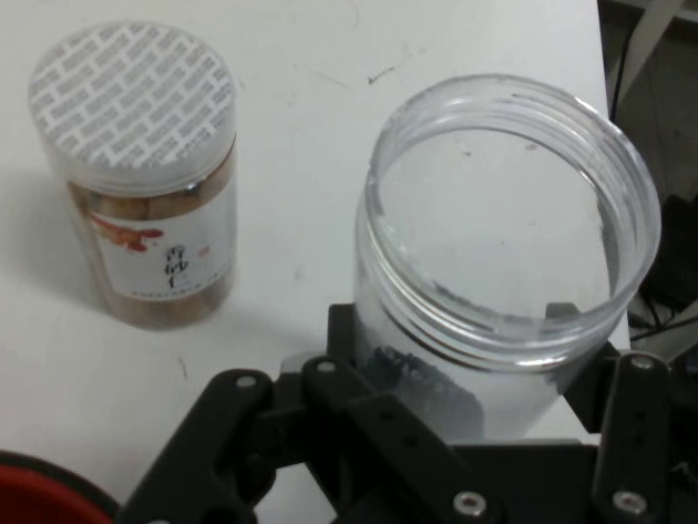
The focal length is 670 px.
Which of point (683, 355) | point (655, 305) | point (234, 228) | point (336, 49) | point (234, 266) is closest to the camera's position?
point (234, 228)

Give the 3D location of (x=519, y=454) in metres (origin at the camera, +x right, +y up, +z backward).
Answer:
(0.029, -0.033, -0.117)

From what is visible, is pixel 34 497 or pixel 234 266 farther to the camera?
pixel 234 266

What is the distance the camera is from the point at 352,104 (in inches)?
15.30

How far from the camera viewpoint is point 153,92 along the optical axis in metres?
0.219

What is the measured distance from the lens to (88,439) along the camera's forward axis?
27.5 cm

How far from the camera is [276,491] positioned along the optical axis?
274 mm

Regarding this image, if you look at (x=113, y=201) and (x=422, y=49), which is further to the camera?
(x=422, y=49)

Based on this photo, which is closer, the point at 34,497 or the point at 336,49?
the point at 34,497

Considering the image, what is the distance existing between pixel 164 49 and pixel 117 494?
0.172m

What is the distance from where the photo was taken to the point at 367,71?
0.404 metres

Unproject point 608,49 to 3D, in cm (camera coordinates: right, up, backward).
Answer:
(49.0, 40.2, -127.7)

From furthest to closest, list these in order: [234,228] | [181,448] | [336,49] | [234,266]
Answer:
[336,49], [234,266], [234,228], [181,448]

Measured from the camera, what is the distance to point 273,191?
0.350 meters

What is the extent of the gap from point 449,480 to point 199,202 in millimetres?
157

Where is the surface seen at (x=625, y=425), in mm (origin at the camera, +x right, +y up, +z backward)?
(48, -29, -118)

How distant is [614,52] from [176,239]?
1.236m

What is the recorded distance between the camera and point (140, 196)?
21.6 centimetres

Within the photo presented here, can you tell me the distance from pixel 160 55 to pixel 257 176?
0.130 metres

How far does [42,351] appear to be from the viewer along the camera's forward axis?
290mm

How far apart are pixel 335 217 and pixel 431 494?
0.258m

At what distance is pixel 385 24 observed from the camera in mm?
427

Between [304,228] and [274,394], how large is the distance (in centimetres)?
20.3
